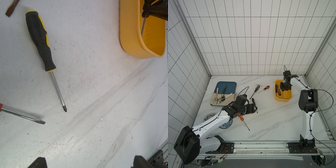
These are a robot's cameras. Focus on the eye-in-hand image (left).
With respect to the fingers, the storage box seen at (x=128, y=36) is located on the right.
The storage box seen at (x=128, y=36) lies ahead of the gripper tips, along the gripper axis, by 256 millimetres.
